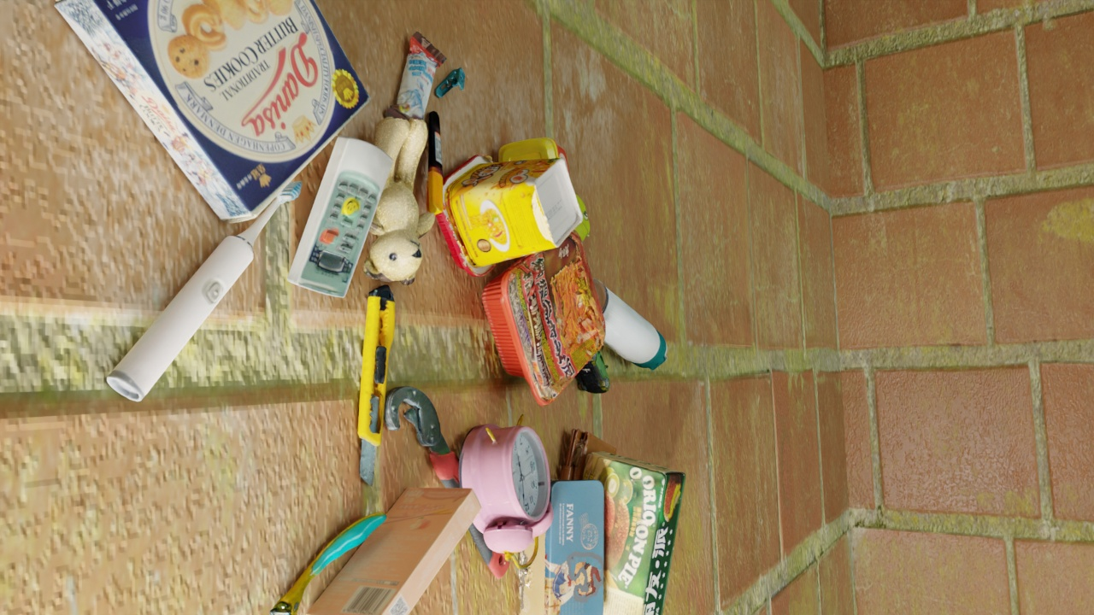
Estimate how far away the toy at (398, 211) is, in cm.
73.3
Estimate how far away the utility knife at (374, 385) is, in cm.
72.8
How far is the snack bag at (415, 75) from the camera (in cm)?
79.9
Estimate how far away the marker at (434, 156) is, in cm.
80.9
